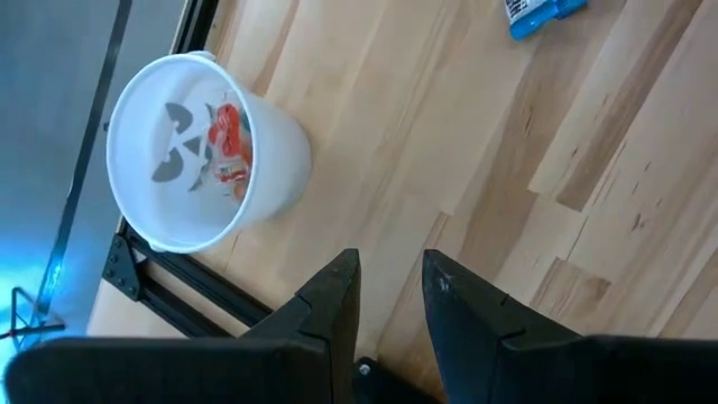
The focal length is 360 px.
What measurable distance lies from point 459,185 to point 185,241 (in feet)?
0.760

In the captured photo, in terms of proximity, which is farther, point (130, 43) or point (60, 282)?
point (60, 282)

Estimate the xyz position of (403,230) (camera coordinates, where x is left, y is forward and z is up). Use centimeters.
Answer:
(-3.9, 33.7, -2.4)

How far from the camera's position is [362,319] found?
14.01 inches

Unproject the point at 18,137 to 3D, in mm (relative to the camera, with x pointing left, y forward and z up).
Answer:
(1769, 1855, 347)

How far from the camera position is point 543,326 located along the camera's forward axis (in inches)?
2.48

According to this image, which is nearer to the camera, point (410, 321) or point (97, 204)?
point (410, 321)

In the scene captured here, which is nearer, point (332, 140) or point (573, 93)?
point (573, 93)

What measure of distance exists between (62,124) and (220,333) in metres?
1.945

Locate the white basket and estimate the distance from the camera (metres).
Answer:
[198,152], 0.365 metres

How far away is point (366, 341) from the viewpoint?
0.356m

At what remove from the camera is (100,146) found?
5.458 ft

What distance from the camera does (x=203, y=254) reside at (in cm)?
41.3

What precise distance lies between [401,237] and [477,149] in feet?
0.338

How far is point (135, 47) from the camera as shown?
1566mm

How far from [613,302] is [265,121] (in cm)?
30.5

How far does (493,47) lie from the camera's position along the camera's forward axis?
0.302 meters

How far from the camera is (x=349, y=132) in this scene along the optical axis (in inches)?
13.71

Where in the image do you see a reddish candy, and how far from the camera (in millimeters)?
[228, 146], 318 millimeters
